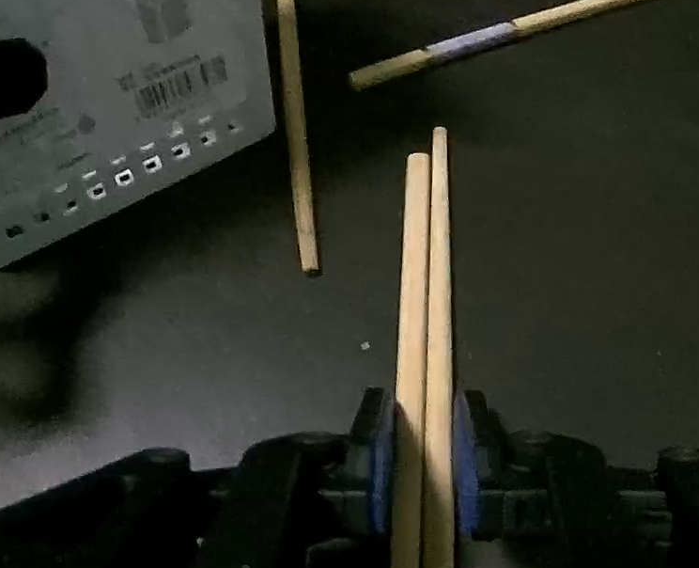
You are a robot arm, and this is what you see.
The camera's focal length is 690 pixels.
Q: Find the distance between the dark table at column 600, row 247 and the camera. Use a full sentence.
A: In this image, the depth of the dark table at column 600, row 247 is roughly 201 mm.
Q: Give me the depth of the spot at pixel column 627, row 417. Use a full sentence.
A: The distance between the lens and the spot at pixel column 627, row 417 is 173 mm.
Q: ok so the spot at pixel column 314, row 396 and the spot at pixel column 616, row 83, which one is further away from the camera in this shot
Use a full sentence.
A: Out of the spot at pixel column 314, row 396 and the spot at pixel column 616, row 83, the one further from the camera is the spot at pixel column 616, row 83.
Q: What's the distance from my viewpoint to the spot at pixel column 350, row 404? Use a full sentence.
A: In this image, the depth of the spot at pixel column 350, row 404 is roughly 180 mm.
Q: What's the camera's distance to the spot at pixel column 572, row 395? Use a full sentence.
A: The depth of the spot at pixel column 572, row 395 is 177 mm.
Q: In this photo, does the spot at pixel column 8, row 333 lie less than 100 mm from the point the shot was taken from?
A: No
